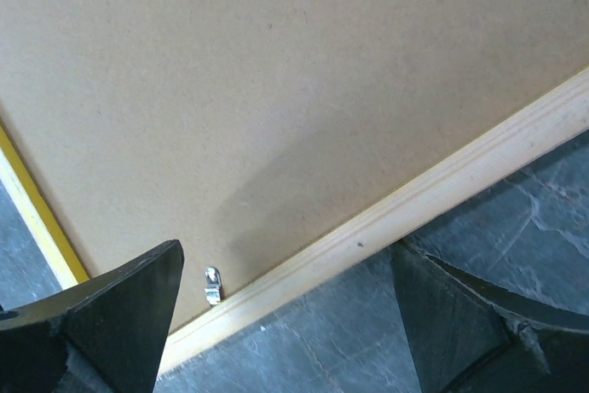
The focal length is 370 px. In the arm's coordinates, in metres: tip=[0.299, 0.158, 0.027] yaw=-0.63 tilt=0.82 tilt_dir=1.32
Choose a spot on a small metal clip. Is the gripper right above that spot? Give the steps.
Small metal clip: pixel (215, 294)
Going straight down, the gripper lands at: (298, 239)
Error right in the image ≈ -0.043 m
Error up in the image ≈ -0.031 m
Image right, in the arm's axes = (cos(yaw), sin(yaw)) = (cos(-0.63), sin(-0.63)) = (0.808, -0.589)
Image up, in the arm's axes = (-sin(yaw), cos(yaw)) = (0.589, 0.808)
Move = error right × image right + error up × image up = -0.043 × (0.808, -0.589) + (-0.031) × (0.589, 0.808) = (-0.053, 0.000) m
Goal = tip + move = (0.299, 0.158) + (-0.053, 0.000) = (0.246, 0.158) m
Length of the move = √((-0.053)² + 0.000²) = 0.053 m
Lined up (within 0.02 m)? 0.053 ≥ 0.02, so no
